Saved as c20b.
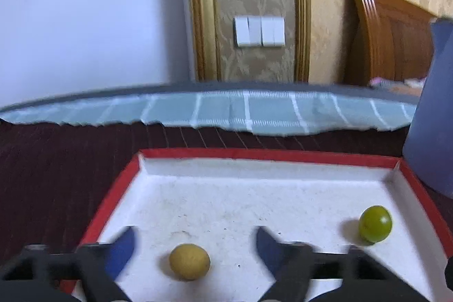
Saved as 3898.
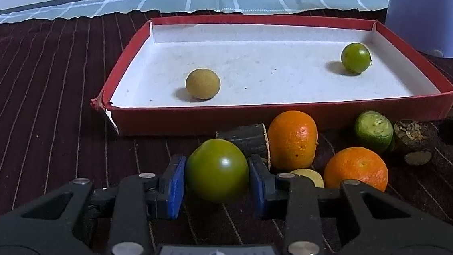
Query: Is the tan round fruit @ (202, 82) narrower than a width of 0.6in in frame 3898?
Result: no
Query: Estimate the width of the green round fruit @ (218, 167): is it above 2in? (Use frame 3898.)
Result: no
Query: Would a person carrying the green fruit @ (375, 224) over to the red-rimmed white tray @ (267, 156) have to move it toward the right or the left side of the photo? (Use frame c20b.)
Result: left
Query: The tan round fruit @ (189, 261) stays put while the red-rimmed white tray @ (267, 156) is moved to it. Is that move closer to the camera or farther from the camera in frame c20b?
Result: closer
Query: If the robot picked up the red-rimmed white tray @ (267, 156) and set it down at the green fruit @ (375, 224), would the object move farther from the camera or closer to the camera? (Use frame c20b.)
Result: closer
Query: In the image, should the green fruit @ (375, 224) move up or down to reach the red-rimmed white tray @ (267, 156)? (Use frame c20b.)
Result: up
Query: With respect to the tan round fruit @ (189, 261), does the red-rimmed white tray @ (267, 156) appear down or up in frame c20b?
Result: up
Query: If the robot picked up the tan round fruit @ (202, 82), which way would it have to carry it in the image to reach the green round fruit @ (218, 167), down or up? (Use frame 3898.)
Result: down
